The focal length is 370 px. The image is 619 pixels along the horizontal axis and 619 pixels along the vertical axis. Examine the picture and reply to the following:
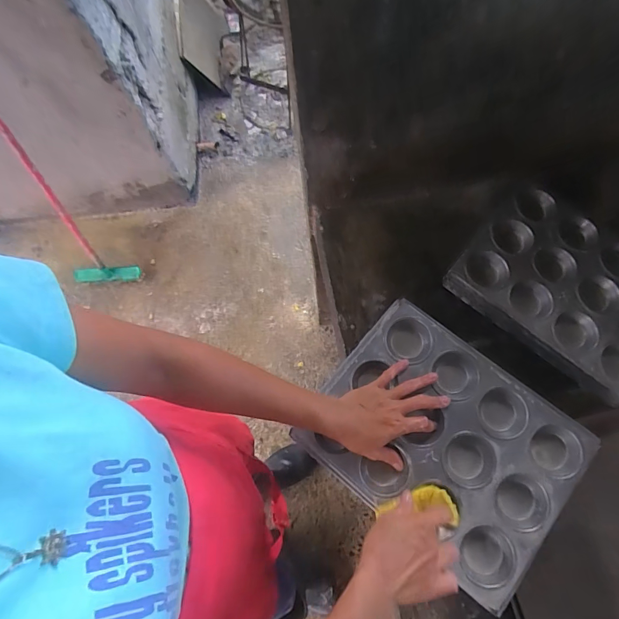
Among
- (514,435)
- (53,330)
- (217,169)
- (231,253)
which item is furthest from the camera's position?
(217,169)

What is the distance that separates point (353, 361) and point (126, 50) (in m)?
1.30

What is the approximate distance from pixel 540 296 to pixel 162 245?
4.730ft

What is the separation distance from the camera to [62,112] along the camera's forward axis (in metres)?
1.28

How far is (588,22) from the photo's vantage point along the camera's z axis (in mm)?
421

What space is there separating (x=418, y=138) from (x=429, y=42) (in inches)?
6.18

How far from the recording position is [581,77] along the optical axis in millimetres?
493

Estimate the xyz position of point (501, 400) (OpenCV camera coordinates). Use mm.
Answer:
(265, 125, 482)

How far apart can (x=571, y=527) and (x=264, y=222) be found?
57.17 inches

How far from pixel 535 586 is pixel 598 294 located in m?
0.46

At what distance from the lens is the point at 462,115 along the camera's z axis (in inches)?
19.92

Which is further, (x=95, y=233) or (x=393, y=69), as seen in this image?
(x=95, y=233)

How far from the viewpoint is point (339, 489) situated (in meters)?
1.20

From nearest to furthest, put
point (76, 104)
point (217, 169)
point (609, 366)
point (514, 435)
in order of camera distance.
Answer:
point (514, 435)
point (609, 366)
point (76, 104)
point (217, 169)

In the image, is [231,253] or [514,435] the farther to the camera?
[231,253]

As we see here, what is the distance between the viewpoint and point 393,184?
641 millimetres

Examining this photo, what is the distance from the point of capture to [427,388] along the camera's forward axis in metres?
0.49

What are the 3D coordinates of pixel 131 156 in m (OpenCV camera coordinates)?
(-0.630, -0.551, 1.456)

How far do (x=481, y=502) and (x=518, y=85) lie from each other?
54.3 centimetres

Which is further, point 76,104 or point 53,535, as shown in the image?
point 76,104

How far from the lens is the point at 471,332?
0.59 m

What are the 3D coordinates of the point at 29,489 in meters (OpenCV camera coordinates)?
(-0.142, 0.093, 0.205)

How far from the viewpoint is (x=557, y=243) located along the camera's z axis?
569 millimetres
